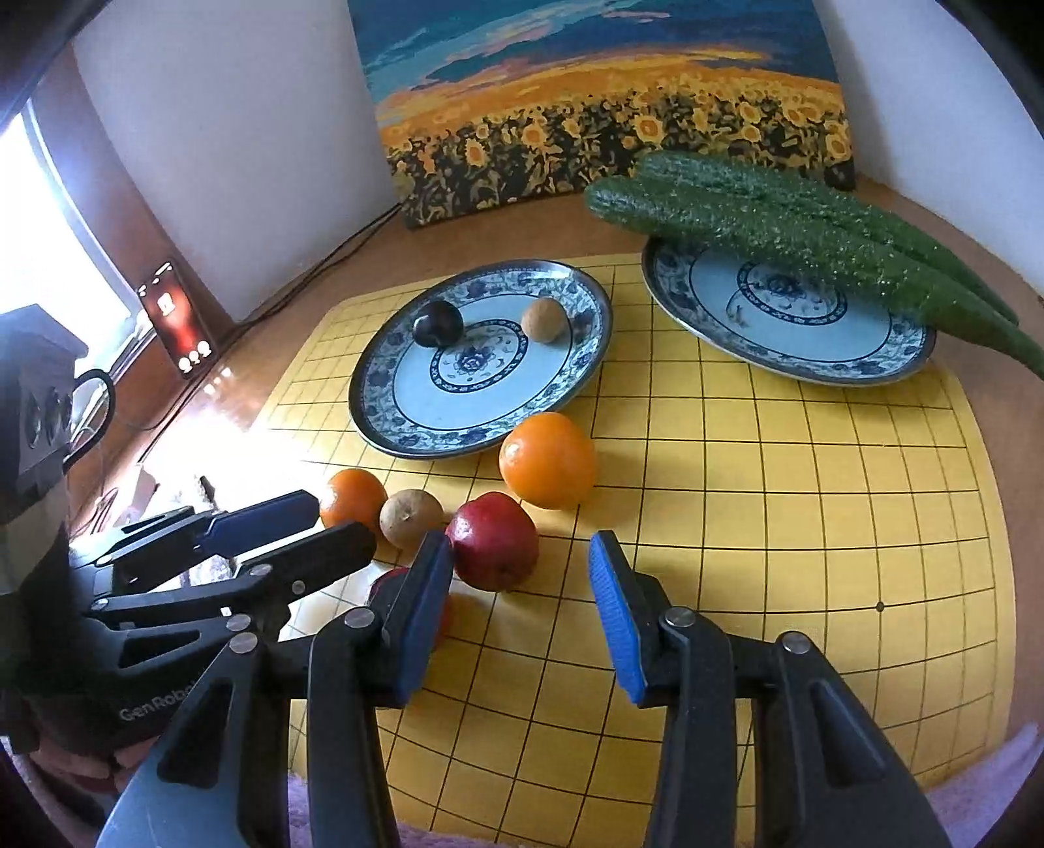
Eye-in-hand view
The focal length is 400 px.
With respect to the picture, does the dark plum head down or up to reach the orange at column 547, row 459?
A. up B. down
B
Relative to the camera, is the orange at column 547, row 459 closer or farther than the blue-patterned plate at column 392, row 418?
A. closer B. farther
A
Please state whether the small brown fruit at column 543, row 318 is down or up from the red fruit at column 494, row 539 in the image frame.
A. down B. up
B
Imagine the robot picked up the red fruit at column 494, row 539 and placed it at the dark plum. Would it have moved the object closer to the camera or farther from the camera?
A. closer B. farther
B
